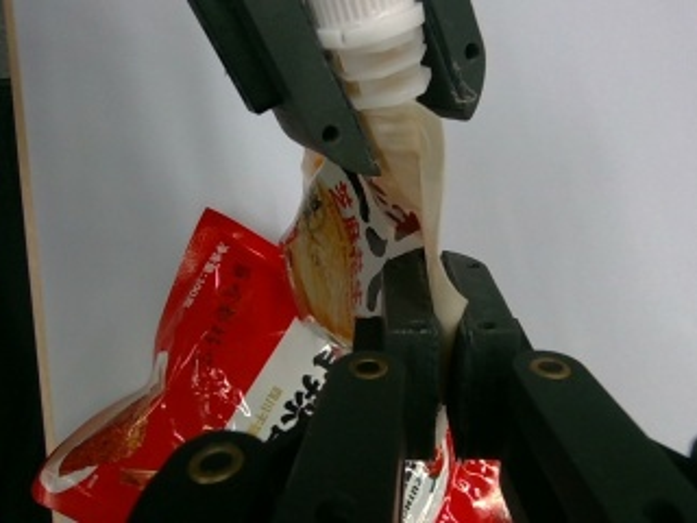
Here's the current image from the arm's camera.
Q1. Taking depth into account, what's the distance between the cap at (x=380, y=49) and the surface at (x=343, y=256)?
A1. 62 millimeters.

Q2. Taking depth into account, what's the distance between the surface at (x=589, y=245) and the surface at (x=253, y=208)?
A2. 212 millimeters.

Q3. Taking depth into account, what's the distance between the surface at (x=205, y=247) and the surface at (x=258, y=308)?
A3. 42 millimeters.

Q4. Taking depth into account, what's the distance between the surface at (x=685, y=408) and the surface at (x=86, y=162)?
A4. 382 millimeters.

